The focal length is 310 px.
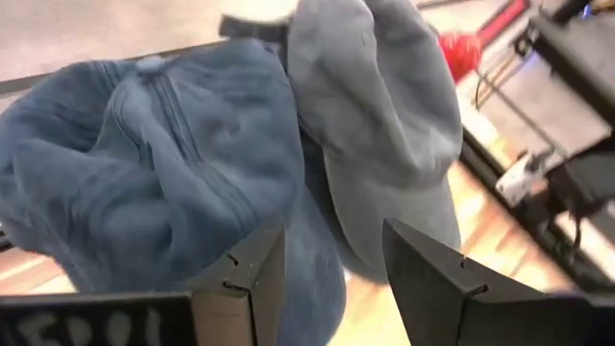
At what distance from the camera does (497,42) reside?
507 mm

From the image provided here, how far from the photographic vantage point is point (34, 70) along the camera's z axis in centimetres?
137.8

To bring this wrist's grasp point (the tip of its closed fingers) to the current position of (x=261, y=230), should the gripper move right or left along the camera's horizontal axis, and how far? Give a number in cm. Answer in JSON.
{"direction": "left", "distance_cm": 2.5}

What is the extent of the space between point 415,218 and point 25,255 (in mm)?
411

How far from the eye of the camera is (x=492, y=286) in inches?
2.37

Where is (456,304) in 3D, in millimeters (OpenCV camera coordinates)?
(29, 26, 62)

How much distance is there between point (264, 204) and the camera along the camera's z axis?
170 millimetres

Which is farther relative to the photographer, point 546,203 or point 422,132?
point 546,203

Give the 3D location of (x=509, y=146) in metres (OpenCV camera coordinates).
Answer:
(0.465, -0.069, 0.719)

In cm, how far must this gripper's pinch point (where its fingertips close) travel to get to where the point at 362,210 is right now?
14.0

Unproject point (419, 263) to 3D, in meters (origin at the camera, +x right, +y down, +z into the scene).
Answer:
(0.027, 0.022, 0.077)

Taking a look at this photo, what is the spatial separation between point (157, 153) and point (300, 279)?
0.355 ft

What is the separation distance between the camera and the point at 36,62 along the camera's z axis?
1.402 m

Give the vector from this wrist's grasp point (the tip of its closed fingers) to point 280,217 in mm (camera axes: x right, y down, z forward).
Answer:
(-27, 4, 66)

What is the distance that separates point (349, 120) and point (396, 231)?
0.139m

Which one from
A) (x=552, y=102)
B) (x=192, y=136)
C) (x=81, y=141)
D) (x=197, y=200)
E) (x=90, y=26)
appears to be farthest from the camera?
(x=552, y=102)

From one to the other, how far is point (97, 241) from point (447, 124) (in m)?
0.272

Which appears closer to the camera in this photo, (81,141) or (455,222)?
(81,141)

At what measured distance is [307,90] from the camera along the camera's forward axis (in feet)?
0.712

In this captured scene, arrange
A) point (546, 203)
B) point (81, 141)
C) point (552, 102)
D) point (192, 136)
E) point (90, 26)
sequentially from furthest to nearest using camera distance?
point (552, 102)
point (90, 26)
point (546, 203)
point (81, 141)
point (192, 136)

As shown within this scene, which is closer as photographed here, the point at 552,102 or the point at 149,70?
the point at 149,70

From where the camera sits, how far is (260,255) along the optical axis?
2.98 inches

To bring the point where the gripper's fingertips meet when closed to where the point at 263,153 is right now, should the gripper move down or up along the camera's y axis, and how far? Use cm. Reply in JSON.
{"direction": "up", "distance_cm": 3.3}

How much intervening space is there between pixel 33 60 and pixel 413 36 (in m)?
1.810

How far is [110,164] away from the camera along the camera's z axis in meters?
0.158

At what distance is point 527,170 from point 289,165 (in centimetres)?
66.5

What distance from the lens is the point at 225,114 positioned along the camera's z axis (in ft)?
0.604
